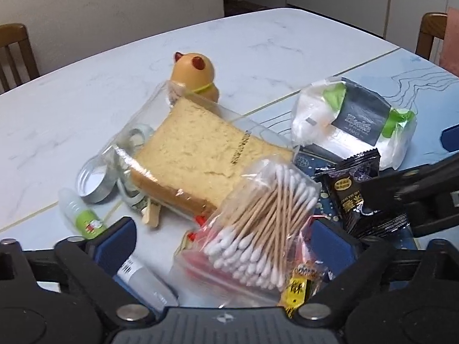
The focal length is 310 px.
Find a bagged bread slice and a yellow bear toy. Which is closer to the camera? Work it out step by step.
Bagged bread slice: pixel (203, 157), depth ≈ 21.6 cm
Yellow bear toy: pixel (194, 74), depth ≈ 26.9 cm
Depths: 21.6 < 26.9
Closer to the camera: bagged bread slice
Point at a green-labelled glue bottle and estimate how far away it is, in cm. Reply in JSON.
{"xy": [83, 215], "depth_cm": 21.3}
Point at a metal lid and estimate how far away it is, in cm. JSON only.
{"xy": [95, 182], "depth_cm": 23.7}
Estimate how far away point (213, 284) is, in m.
0.170
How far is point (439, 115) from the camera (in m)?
0.307
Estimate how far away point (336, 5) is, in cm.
207.3
